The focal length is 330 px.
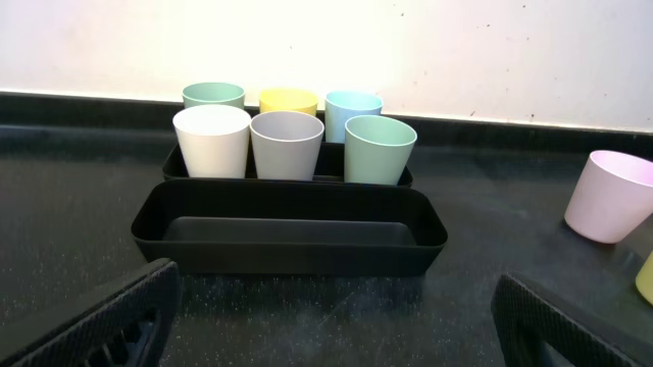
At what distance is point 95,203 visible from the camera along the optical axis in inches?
13.86

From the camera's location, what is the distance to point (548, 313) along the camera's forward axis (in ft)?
0.242

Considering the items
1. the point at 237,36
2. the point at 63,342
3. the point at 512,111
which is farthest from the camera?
the point at 512,111

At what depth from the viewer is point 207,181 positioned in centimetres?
32.3

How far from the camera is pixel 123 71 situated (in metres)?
0.480

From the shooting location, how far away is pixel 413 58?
49.0 centimetres

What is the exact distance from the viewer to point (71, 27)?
445 millimetres

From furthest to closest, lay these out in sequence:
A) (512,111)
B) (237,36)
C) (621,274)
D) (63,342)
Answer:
(512,111)
(237,36)
(621,274)
(63,342)

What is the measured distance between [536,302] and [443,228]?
229 millimetres

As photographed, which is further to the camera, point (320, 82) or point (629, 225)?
point (320, 82)

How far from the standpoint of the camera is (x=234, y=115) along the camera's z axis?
37.9 centimetres

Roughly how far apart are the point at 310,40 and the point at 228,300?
0.367 meters

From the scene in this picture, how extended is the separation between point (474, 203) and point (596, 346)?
383mm

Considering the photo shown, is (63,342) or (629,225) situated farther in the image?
(629,225)

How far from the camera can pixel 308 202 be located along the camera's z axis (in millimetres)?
345

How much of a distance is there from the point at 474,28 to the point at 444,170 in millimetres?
207

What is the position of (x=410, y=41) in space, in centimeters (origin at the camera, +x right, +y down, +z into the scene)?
(13.2, -20.7, 47.6)

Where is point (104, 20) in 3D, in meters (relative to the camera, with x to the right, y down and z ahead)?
(-0.290, -0.221, 0.443)

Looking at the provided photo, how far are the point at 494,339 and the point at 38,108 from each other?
0.643 m

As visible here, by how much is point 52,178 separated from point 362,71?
0.426 meters

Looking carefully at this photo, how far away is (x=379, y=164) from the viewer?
1.139ft

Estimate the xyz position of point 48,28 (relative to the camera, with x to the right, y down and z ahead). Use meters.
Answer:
(-0.367, -0.212, 0.445)
